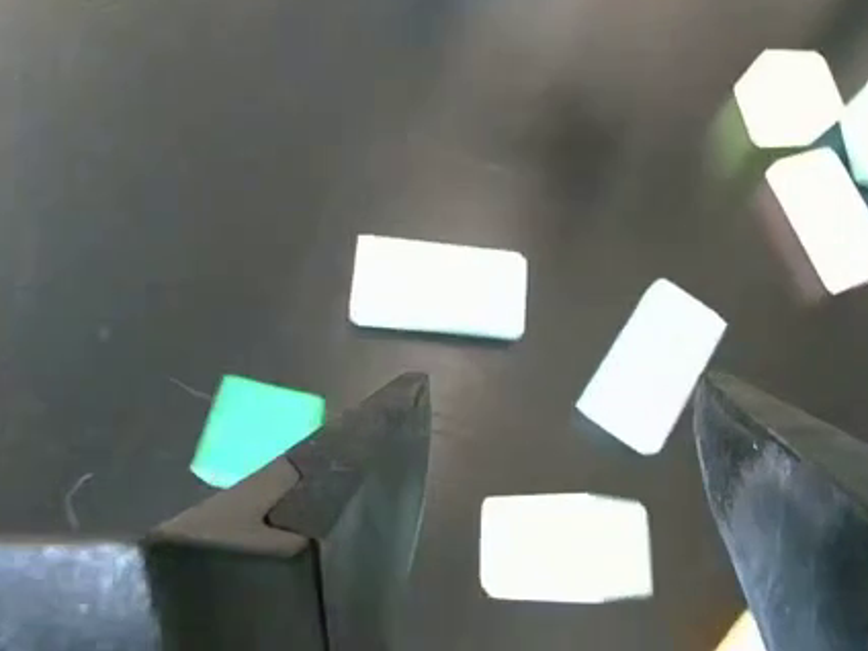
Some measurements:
Wedging a spacer between the green block @ (256, 428) and the whitish block @ (563, 547), should it be placed just left or right of the green block @ (256, 428) in the image? Answer: Right
For an arm entering from the left edge of the camera's view, which of the whitish block @ (563, 547) or the green block @ (256, 428) is first in line? Answer: The green block
